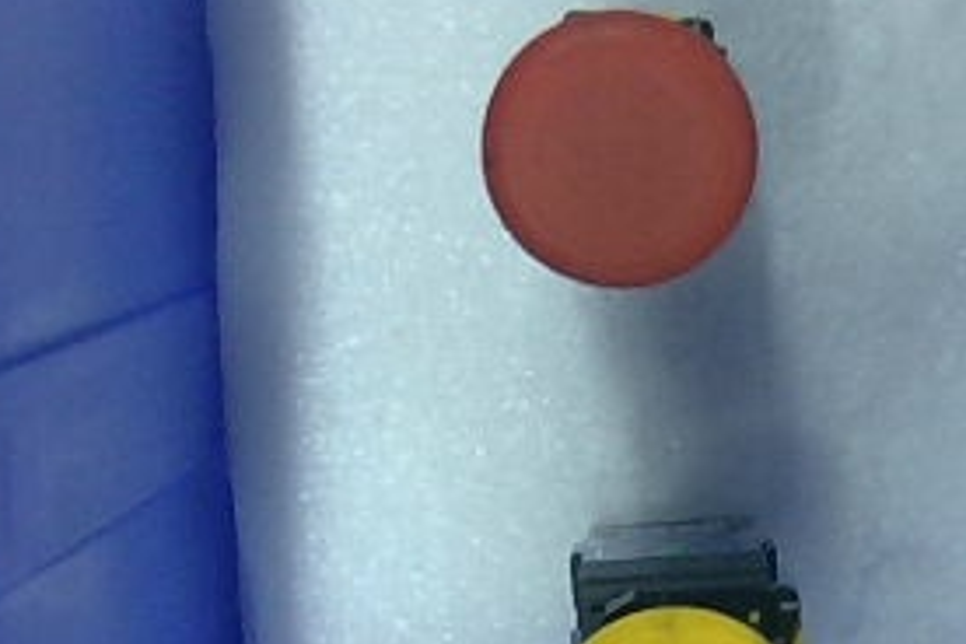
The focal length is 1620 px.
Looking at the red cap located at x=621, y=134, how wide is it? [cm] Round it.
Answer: 4 cm
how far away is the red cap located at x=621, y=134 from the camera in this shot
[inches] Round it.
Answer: 9 in
